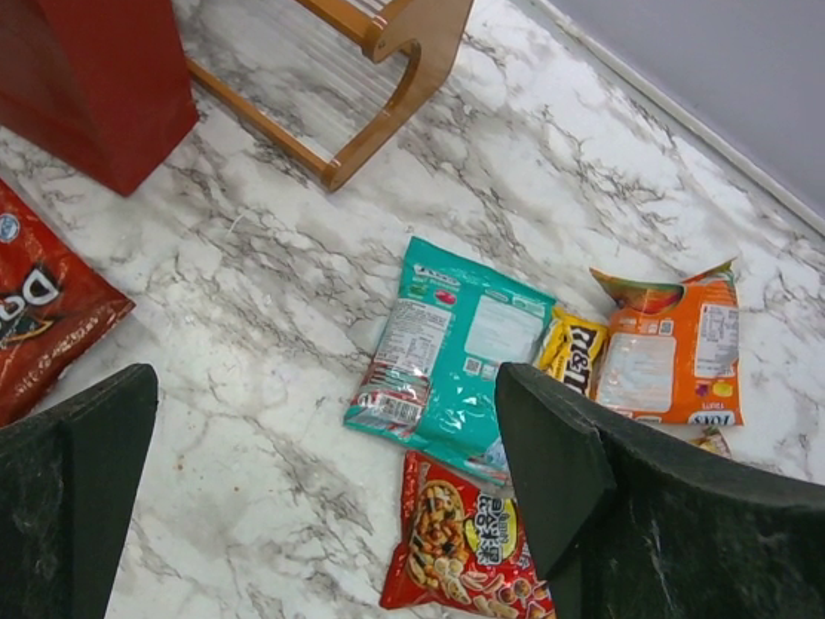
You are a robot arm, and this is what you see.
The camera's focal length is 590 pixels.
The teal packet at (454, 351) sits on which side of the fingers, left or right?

right

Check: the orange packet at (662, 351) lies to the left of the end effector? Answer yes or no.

no

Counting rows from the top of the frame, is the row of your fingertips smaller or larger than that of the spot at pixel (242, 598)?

smaller

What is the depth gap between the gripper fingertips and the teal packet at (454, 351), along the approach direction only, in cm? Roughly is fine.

18

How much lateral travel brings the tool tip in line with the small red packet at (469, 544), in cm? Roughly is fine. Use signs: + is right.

9

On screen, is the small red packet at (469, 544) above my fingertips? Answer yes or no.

no

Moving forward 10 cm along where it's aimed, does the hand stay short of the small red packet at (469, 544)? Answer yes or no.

no

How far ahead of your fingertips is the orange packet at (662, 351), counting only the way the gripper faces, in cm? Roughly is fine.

18

